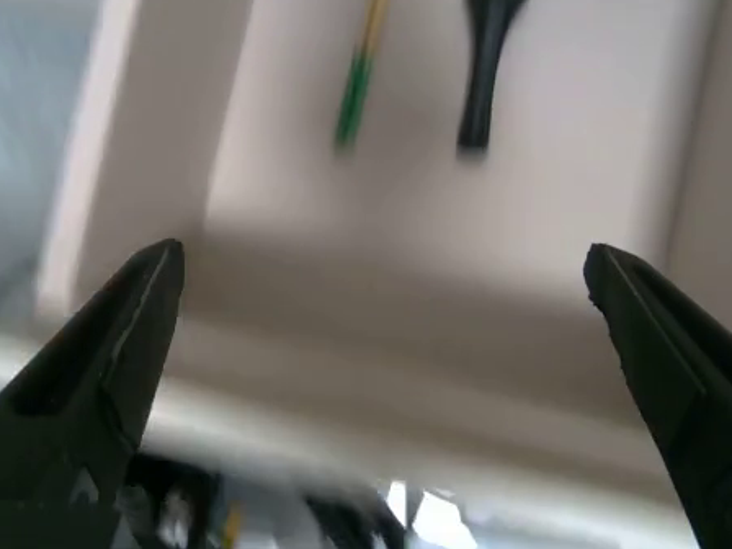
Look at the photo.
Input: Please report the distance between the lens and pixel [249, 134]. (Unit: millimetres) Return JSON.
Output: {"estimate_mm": 414}
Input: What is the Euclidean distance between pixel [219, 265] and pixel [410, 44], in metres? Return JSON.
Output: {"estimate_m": 0.226}
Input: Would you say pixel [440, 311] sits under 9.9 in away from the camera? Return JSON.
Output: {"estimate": false}
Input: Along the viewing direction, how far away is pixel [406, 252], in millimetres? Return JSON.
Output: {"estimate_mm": 405}
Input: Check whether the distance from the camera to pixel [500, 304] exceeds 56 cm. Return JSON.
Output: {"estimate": false}
